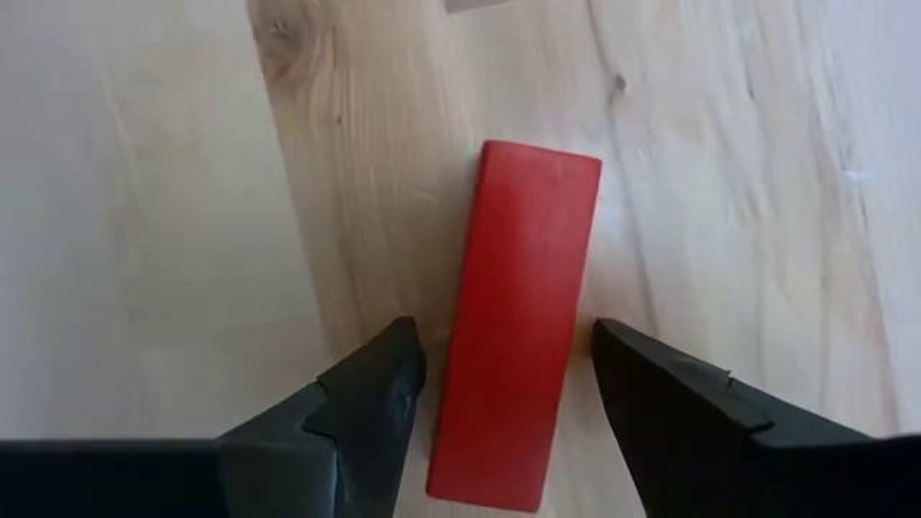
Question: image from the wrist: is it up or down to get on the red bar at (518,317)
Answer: Up.

